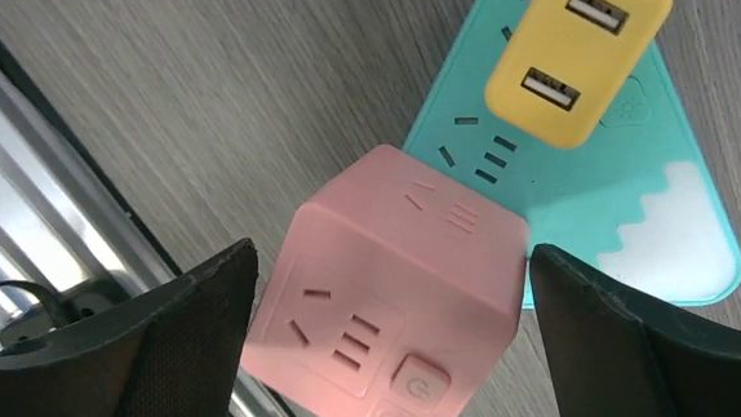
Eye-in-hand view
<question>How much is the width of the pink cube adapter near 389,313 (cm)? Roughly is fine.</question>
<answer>6cm</answer>
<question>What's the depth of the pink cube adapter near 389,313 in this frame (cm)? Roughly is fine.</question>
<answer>12cm</answer>
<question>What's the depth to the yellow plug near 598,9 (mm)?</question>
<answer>106mm</answer>
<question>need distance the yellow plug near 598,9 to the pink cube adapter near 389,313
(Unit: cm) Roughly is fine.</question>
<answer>8cm</answer>
